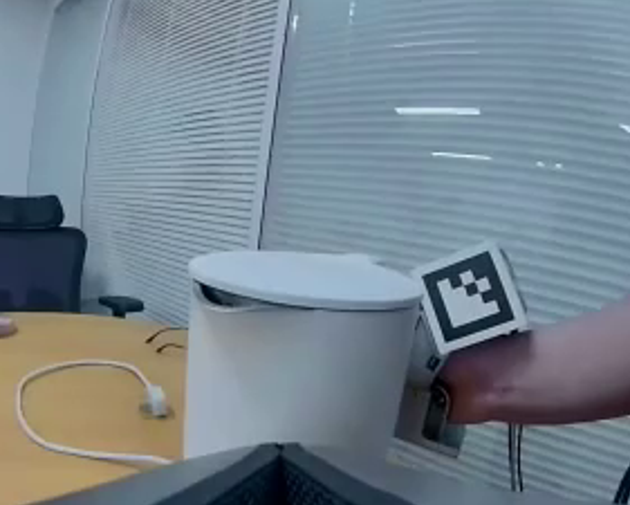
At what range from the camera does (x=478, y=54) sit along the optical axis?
0.564m

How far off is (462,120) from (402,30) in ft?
0.769

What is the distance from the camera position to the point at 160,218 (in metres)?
1.043

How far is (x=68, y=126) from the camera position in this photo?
1488mm

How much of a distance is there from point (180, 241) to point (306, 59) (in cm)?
62.5

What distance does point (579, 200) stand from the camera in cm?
49.4

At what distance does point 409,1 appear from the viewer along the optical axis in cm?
62.2

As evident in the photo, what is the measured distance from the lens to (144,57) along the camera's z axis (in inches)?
43.64

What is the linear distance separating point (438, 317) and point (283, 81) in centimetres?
73.1

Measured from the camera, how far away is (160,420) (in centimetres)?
38.0

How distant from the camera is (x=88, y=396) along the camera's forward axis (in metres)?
0.390

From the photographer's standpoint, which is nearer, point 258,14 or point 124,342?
point 124,342

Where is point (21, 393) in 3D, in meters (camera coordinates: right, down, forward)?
(-0.399, 0.190, 0.340)

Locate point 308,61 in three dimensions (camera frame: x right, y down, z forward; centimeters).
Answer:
(-0.9, -44.7, 74.5)

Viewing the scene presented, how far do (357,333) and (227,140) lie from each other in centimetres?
84.8

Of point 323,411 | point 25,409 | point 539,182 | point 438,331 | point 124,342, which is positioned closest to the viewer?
point 323,411

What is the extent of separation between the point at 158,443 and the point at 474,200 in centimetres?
61.4

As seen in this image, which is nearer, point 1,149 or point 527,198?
point 527,198

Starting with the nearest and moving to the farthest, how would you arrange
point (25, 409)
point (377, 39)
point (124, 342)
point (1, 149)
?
1. point (25, 409)
2. point (124, 342)
3. point (377, 39)
4. point (1, 149)

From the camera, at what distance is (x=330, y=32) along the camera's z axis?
714mm

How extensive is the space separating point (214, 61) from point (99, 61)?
883mm

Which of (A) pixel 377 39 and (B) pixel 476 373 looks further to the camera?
(A) pixel 377 39

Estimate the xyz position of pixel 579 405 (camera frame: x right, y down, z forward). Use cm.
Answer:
(19.4, 10.5, 20.1)
